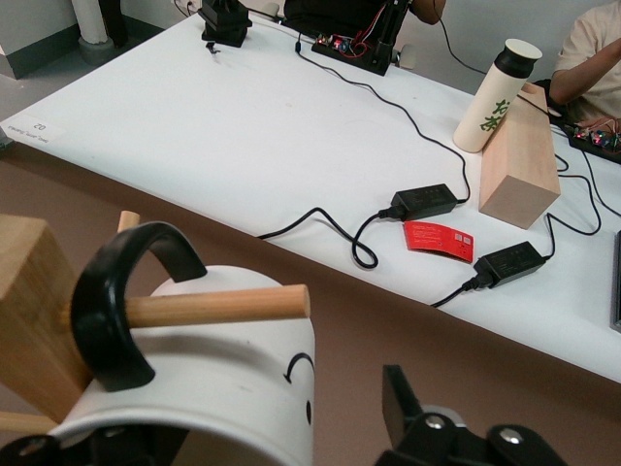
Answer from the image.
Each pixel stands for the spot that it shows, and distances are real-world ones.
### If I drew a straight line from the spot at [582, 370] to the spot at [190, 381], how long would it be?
56.6 centimetres.

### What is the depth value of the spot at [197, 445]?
16.5 centimetres.

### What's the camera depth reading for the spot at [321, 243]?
55.6 centimetres.

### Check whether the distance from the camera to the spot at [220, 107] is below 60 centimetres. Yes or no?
No.

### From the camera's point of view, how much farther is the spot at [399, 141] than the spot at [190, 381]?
64.3 centimetres.

